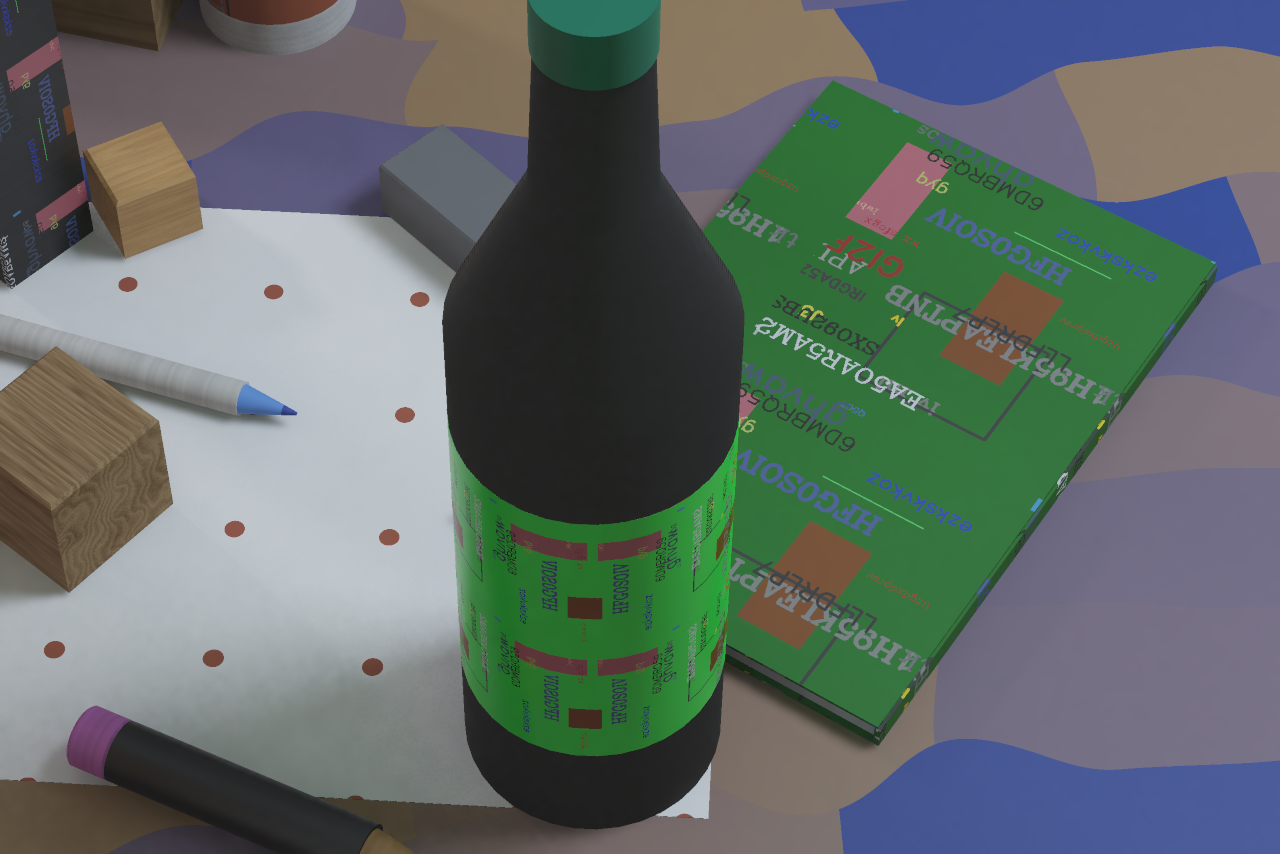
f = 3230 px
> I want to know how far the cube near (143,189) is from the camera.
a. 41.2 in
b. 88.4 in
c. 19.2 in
a. 41.2 in
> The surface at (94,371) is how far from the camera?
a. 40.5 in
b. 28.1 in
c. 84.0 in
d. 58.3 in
a. 40.5 in
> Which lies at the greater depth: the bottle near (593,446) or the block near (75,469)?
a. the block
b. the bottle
a. the block
